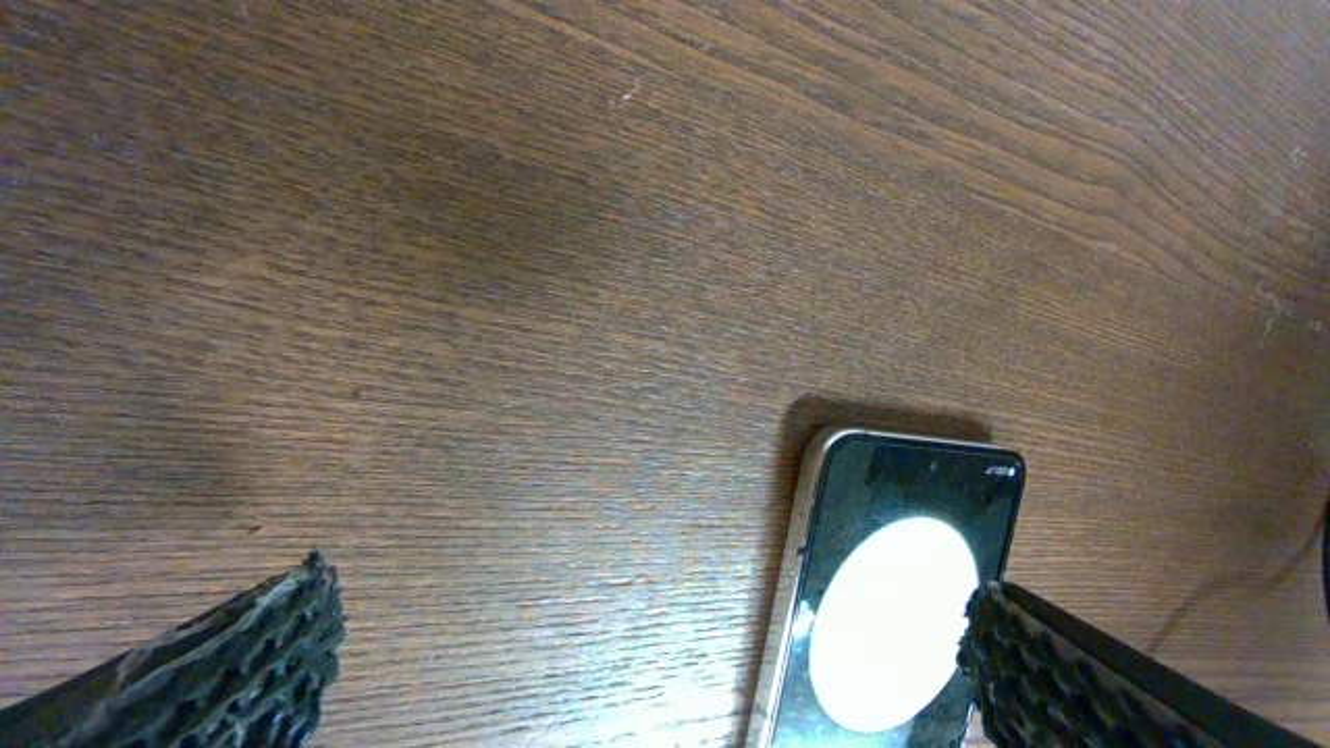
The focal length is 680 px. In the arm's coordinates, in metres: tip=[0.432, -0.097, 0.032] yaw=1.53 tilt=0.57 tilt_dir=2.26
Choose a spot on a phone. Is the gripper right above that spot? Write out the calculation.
Phone: at (907, 499)
Spot straight below the gripper: (565, 526)
Gap right in the image ≈ 0.084 m
Gap up in the image ≈ -0.003 m
Image right, in the arm's axes = (cos(yaw), sin(yaw)) = (cos(1.53), sin(1.53)) = (0.041, 0.999)
Image up, in the arm's axes = (-sin(yaw), cos(yaw)) = (-0.999, 0.041)
Move = gap right · image right + gap up · image up = 0.084 · (0.041, 0.999) + (-0.003) · (-0.999, 0.041) = (0.006, 0.084) m
Goal = tip + move = (0.432, -0.097) + (0.006, 0.084) = (0.438, -0.013) m
Length of the move = √(0.006² + 0.084²) = 0.084 m
Lined up (within 0.02 m)? 0.084 ≥ 0.02, so no
